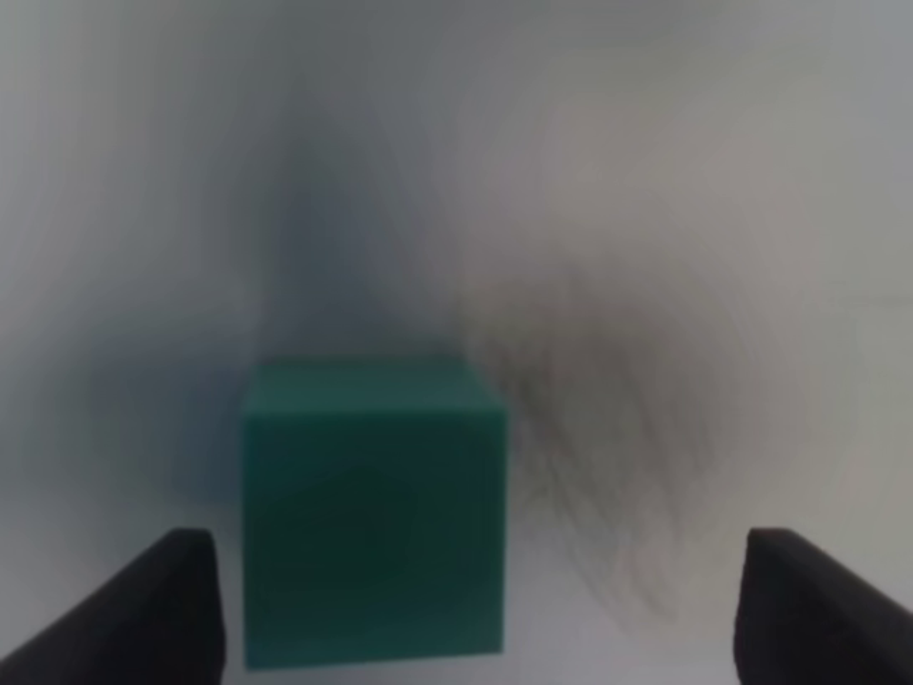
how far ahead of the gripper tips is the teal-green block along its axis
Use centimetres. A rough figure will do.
~1 centimeter.
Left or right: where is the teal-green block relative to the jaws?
Left.
